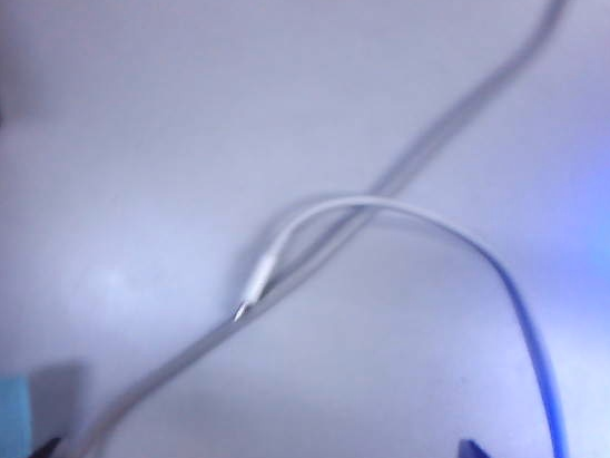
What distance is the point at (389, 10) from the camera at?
Roughly 200 millimetres
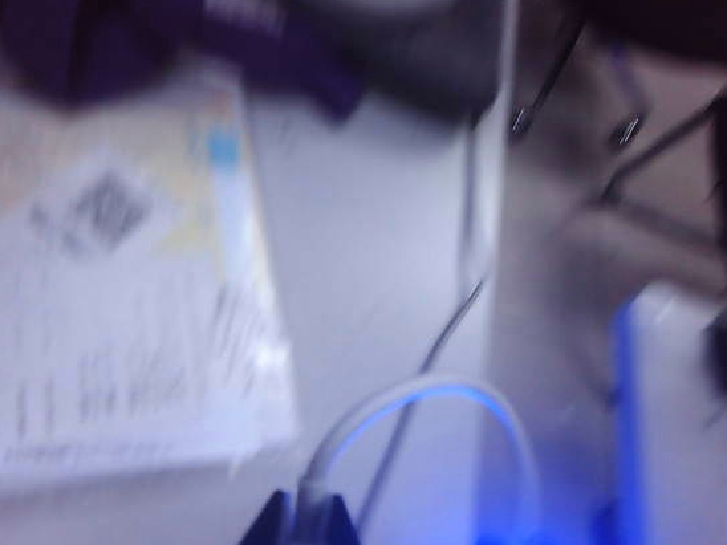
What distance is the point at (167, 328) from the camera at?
Roughly 285 millimetres
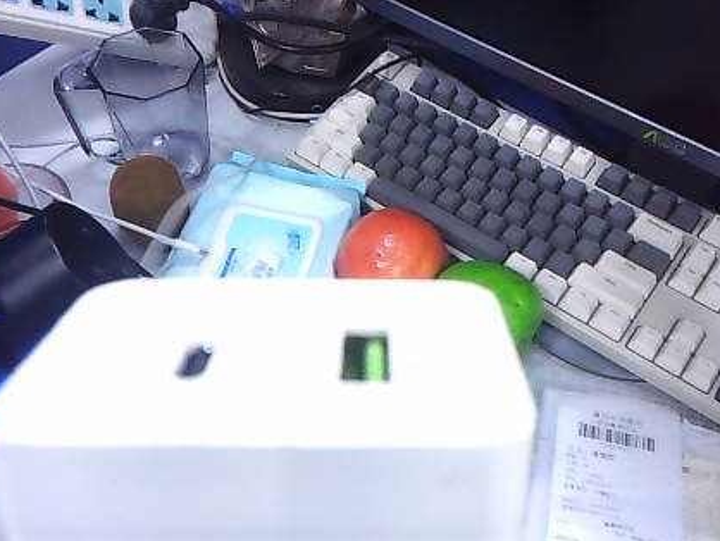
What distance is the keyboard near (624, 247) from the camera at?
Roughly 557 millimetres
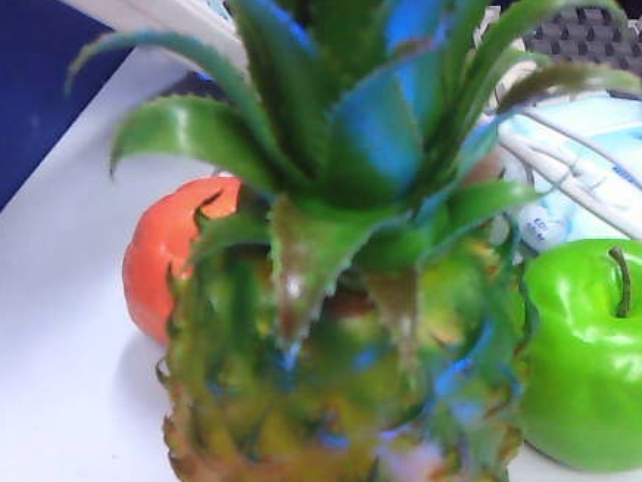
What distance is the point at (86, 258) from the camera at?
Roughly 346 millimetres
